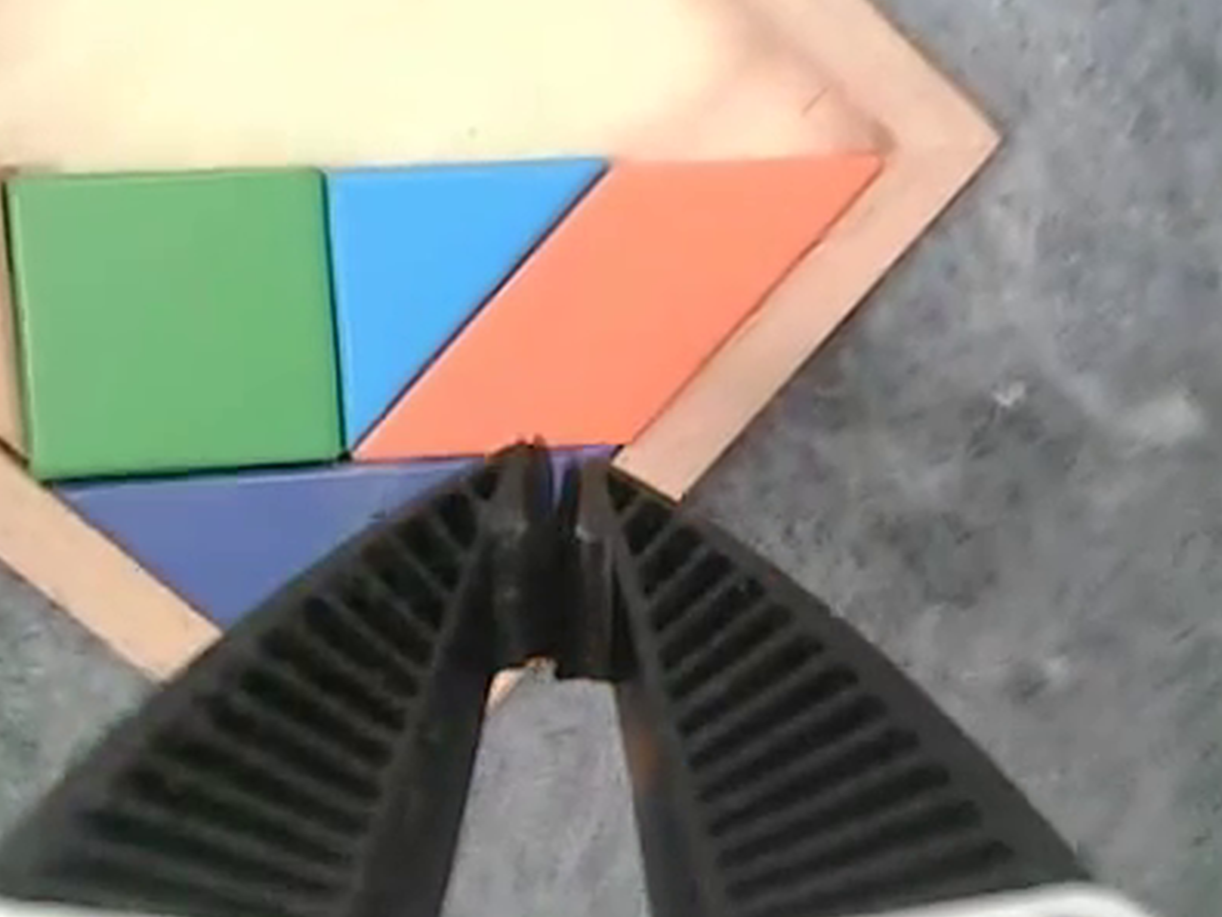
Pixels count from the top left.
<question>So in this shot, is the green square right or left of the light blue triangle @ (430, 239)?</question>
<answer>Left.</answer>
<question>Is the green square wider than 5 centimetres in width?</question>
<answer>No.</answer>
